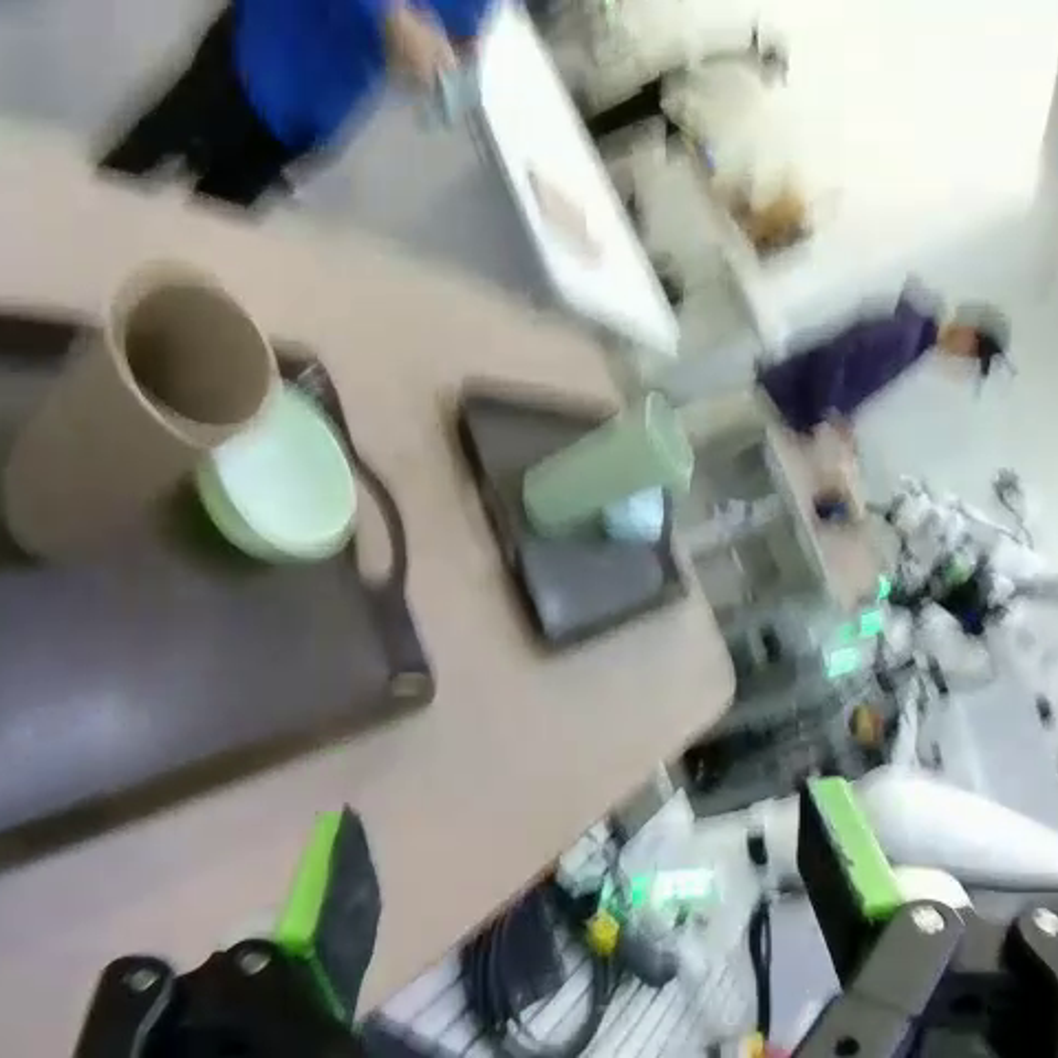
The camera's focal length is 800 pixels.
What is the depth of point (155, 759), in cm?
35.5
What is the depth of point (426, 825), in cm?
52.2
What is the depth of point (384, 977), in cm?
42.9
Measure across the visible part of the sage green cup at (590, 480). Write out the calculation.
Actual size ~ 17.9 cm
Endpoints: (528, 512), (683, 434)
Size in pixels = sqrt((683 - 528)**2 + (512 - 434)**2) = 174 px
